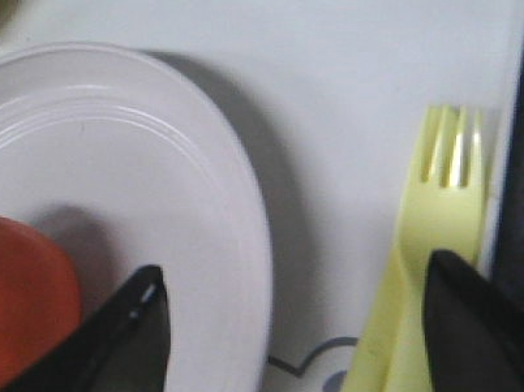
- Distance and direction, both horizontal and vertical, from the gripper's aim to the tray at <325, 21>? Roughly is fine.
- 1 cm to the right, 3 cm up
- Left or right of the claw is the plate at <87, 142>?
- Left
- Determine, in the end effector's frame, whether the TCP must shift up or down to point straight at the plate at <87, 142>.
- Down
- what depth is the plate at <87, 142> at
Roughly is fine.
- 25 cm
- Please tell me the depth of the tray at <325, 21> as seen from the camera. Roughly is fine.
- 23 cm
